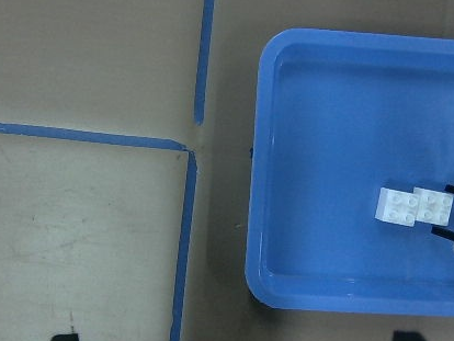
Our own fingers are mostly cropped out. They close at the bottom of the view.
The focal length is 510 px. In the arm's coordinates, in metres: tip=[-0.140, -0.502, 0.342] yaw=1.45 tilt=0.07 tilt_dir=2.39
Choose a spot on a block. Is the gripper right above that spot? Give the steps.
Block: pixel (397, 207)
Spot straight below the gripper: (196, 197)
Gap right in the picture ≈ 0.195 m
Gap up in the picture ≈ -0.012 m
Picture right, in the arm's axes = (cos(yaw), sin(yaw)) = (cos(1.45), sin(1.45)) = (0.121, 0.993)
Picture up, in the arm's axes = (-sin(yaw), cos(yaw)) = (-0.993, 0.121)
Move = gap right · picture right + gap up · picture up = 0.195 · (0.121, 0.993) + (-0.012) · (-0.993, 0.121) = (0.036, 0.192) m
New position = tip + move = (-0.140, -0.502) + (0.036, 0.192) = (-0.104, -0.310) m
Length of the move = √(0.036² + 0.192²) = 0.195 m
Lined up (within 0.02 m)? 0.195 ≥ 0.02, so no
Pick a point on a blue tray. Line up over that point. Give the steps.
Blue tray: pixel (363, 112)
Spot straight below the gripper: (196, 197)
Gap right in the picture ≈ 0.168 m
Gap up in the picture ≈ 0.083 m
Picture right, in the arm's axes = (cos(yaw), sin(yaw)) = (cos(1.45), sin(1.45)) = (0.121, 0.993)
Picture up, in the arm's axes = (-sin(yaw), cos(yaw)) = (-0.993, 0.121)
Move = gap right · picture right + gap up · picture up = 0.168 · (0.121, 0.993) + 0.083 · (-0.993, 0.121) = (-0.062, 0.177) m
New position = tip + move = (-0.140, -0.502) + (-0.062, 0.177) = (-0.202, -0.325) m
Length of the move = √((-0.062)² + 0.177²) = 0.188 m
Already lined up (within 0.02 m)? 0.188 ≥ 0.02, so no
